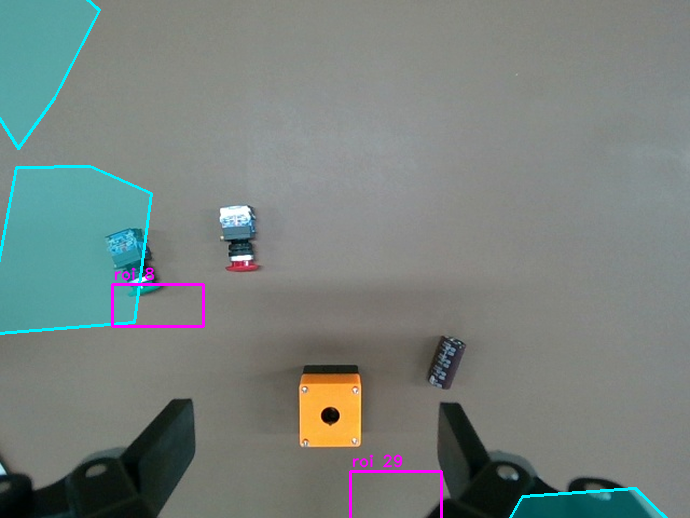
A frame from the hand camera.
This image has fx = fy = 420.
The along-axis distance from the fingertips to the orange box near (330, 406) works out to 12.2 inches.
